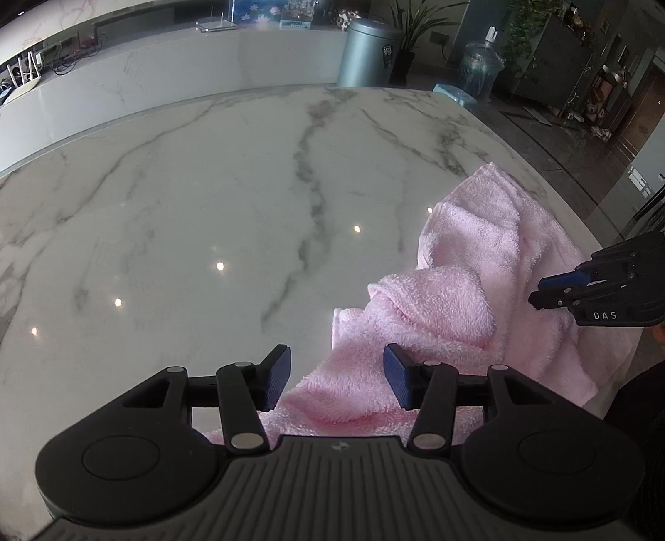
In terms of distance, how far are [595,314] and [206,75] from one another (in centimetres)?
148.7

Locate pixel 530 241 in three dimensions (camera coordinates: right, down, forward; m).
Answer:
(0.213, -0.038, 0.294)

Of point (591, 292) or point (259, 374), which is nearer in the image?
point (259, 374)

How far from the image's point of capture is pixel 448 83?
182.2cm

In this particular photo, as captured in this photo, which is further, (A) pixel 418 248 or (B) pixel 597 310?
(A) pixel 418 248

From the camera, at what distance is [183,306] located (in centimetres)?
19.8

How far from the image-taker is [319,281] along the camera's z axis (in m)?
0.231

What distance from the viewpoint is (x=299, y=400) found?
150 millimetres

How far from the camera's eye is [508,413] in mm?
63

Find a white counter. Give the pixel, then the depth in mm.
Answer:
[166, 79], 975 mm

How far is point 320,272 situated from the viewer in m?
0.235

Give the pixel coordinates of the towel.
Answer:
(457, 258)

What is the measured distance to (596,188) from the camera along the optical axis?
1.633 metres

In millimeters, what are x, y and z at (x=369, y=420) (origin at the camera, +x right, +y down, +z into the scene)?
(16, 74, 148)

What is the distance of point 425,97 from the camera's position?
50.2 centimetres

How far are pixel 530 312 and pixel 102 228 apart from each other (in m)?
0.395

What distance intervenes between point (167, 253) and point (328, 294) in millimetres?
132

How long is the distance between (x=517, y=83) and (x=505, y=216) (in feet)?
8.249

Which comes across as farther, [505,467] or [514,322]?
[514,322]
